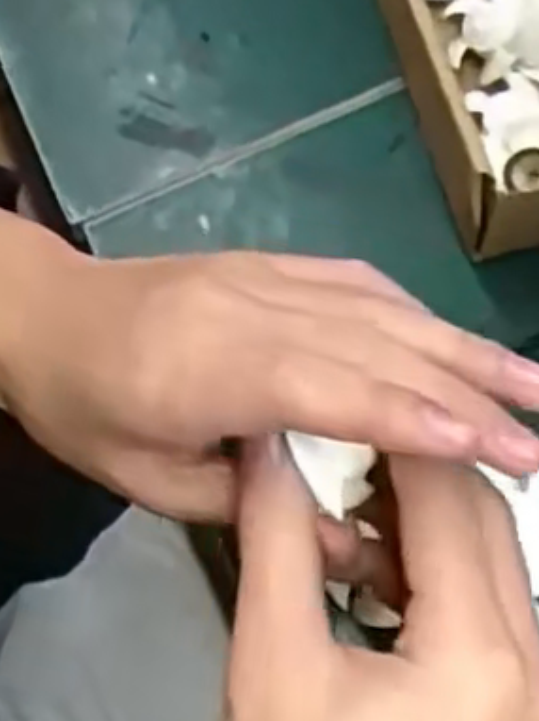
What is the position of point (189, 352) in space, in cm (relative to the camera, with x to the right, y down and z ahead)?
(-2.1, -0.3, 31.4)

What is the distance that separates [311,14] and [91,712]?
0.360 metres

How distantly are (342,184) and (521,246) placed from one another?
0.080 m

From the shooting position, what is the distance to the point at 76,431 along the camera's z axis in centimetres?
35.1

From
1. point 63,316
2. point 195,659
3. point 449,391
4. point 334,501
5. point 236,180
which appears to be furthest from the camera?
point 195,659

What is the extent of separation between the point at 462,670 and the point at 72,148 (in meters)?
0.283

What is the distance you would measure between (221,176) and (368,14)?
0.316 ft

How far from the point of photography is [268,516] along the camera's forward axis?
0.311 meters

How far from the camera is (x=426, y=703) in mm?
284

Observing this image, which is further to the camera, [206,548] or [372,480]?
[206,548]

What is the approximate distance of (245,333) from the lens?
30.8 cm

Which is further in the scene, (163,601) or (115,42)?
(163,601)

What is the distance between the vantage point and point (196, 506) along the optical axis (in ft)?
1.136

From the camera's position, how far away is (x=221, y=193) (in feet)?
1.568

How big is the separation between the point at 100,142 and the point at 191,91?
0.147 ft

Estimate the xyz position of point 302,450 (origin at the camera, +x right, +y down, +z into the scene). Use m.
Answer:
(0.009, 0.023, 0.314)

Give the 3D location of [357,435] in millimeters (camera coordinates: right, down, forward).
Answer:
(21, 17, 282)

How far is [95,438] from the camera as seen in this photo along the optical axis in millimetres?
349

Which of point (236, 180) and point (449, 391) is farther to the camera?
point (236, 180)

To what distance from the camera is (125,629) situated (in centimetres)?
62.0

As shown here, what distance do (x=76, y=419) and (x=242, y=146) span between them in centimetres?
17.5

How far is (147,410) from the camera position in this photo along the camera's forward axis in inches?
12.42

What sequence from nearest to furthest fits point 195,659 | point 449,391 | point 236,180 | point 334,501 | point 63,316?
point 449,391 → point 334,501 → point 63,316 → point 236,180 → point 195,659
